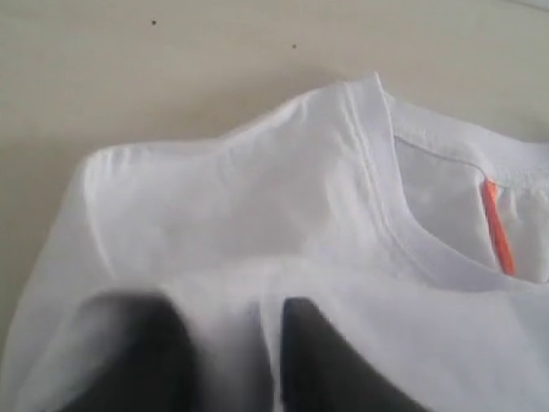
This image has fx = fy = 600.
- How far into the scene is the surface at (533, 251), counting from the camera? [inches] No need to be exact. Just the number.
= 11
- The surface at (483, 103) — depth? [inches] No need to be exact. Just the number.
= 12
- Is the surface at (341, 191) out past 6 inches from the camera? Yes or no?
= yes
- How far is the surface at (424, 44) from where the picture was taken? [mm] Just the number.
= 298
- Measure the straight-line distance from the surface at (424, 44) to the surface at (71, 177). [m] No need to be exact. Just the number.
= 0.19
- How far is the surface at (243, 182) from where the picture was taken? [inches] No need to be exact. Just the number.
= 9
